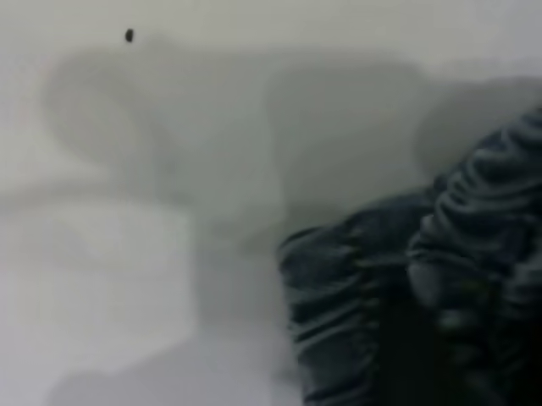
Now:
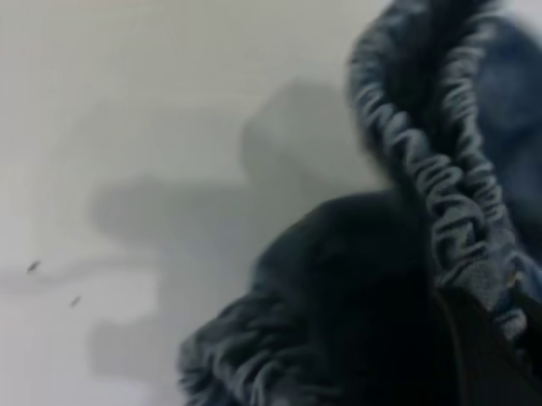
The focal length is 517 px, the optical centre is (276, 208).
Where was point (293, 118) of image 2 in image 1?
out of view
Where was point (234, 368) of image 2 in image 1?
on the gripper
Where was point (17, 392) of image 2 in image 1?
[18, 145]
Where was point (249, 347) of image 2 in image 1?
on the gripper
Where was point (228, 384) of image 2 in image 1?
on the gripper
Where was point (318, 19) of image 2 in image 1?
out of view
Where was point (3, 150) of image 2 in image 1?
out of view
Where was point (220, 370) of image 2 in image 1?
on the gripper
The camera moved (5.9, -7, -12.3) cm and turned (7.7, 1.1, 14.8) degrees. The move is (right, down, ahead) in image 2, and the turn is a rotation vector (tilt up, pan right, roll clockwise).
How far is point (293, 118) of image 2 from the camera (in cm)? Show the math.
Match in image 1: out of view, so can't triangulate
Estimated depth ≈ 30.0 cm
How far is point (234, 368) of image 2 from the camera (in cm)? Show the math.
Match in image 1: it moves with the camera, so can't triangulate
Estimated depth ≈ 9.2 cm
